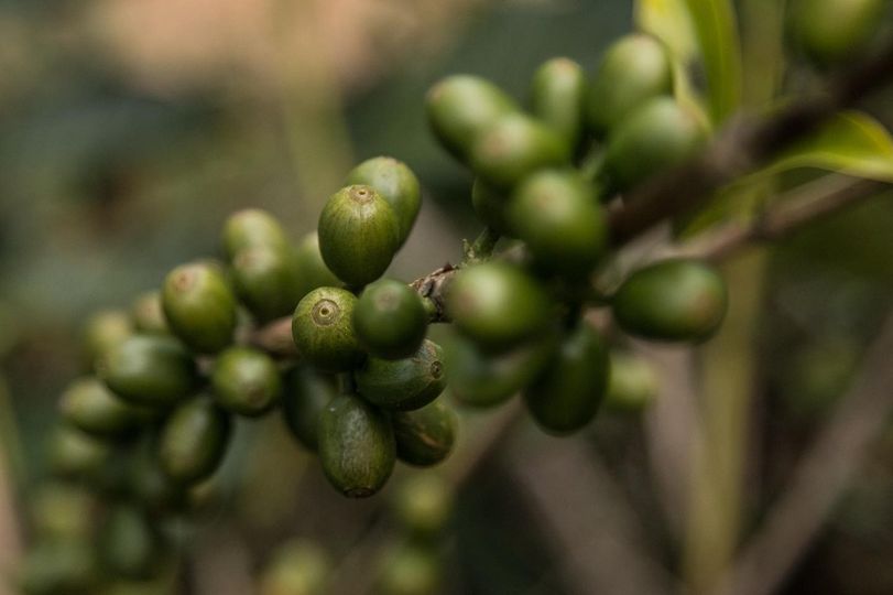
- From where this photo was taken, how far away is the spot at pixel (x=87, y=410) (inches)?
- Approximately 10.1 in
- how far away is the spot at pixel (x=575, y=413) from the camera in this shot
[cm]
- Approximately 21.1 cm
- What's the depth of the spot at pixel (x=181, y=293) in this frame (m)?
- Approximately 0.228 m
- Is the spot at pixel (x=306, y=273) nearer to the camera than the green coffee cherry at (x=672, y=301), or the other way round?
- The green coffee cherry at (x=672, y=301)
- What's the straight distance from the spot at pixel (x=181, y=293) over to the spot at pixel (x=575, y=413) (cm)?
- Approximately 6.4 cm
